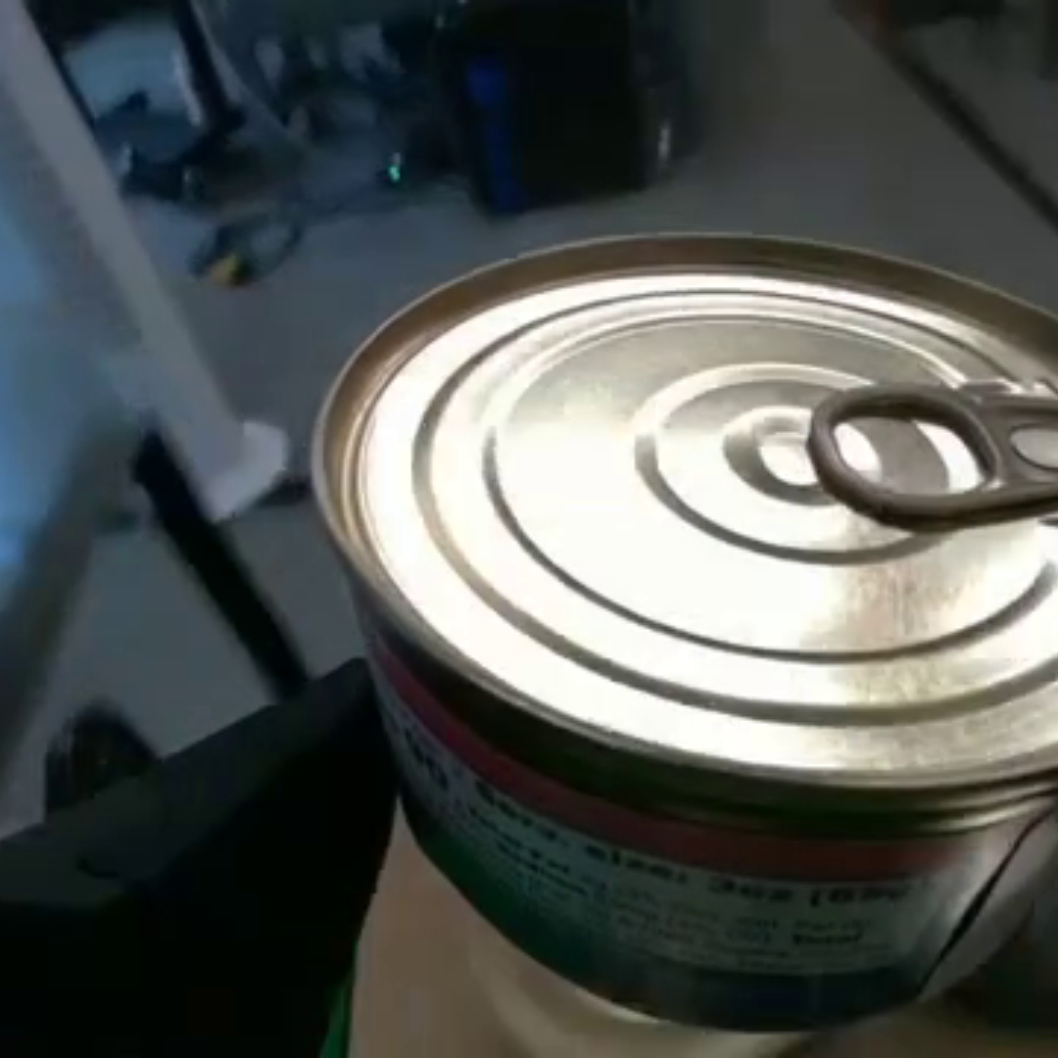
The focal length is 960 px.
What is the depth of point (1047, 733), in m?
0.07
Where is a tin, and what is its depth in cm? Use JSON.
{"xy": [792, 633], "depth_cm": 7.6}
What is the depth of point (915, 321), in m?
0.11
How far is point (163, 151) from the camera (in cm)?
279.7
